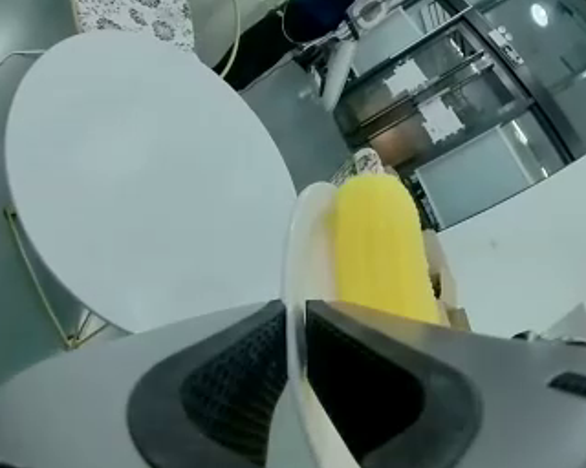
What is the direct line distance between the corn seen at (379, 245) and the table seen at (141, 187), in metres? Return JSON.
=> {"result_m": 0.271}
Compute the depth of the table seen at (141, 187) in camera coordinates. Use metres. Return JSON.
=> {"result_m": 0.294}
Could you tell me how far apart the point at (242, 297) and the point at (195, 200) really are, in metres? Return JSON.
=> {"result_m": 0.142}
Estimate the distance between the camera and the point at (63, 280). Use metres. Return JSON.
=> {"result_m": 0.194}
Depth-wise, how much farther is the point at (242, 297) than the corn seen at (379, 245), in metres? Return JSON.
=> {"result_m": 0.215}
